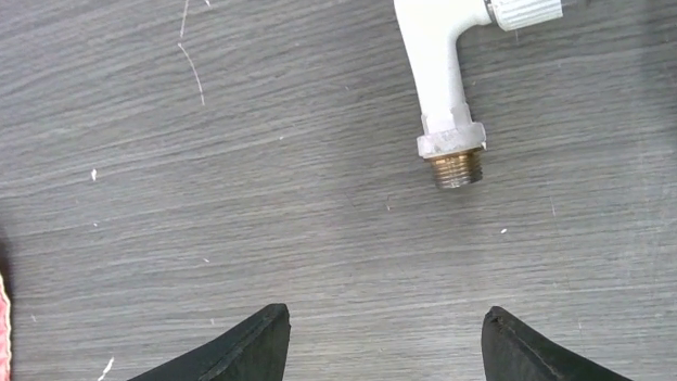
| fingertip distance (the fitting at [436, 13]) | 11cm |
